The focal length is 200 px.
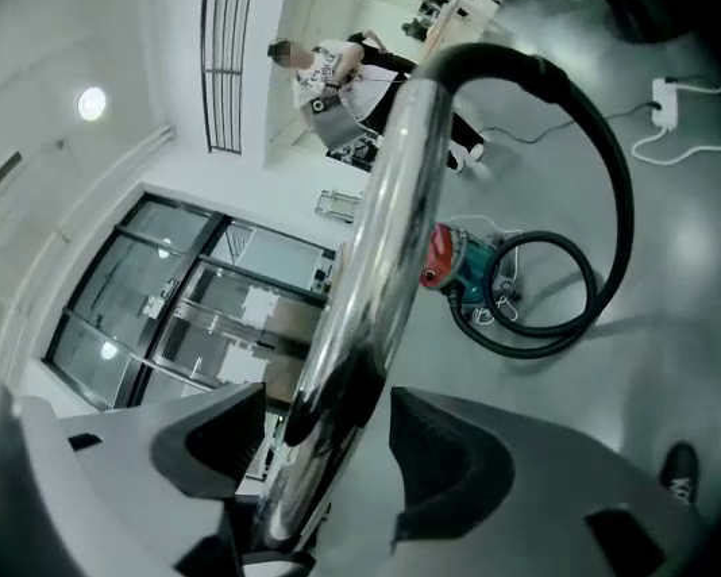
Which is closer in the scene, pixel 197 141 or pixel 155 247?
pixel 155 247

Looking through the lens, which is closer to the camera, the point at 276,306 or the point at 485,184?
the point at 485,184

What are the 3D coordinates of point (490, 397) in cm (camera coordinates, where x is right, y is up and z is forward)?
(58.6, -47.1, 78.6)

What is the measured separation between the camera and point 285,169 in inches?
145.72

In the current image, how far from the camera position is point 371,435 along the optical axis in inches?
57.90

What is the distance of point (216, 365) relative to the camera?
2182mm

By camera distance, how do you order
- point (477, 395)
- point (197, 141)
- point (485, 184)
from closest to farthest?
point (477, 395) < point (485, 184) < point (197, 141)

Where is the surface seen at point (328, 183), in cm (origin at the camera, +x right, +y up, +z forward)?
(-61.5, 222.1, 398.0)

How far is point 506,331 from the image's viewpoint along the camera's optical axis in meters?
0.832

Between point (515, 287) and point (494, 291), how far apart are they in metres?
0.090

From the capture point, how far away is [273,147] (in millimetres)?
3519

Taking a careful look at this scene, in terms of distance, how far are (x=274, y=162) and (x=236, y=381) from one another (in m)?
4.204

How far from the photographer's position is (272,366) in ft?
8.136

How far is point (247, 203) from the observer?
3.014m

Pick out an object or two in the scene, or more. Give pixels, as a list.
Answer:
- black hose (546, 73)

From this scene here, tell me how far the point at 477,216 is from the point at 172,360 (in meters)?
3.595

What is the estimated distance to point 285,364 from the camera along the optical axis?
101.09 inches

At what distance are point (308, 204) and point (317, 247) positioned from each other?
2.716ft
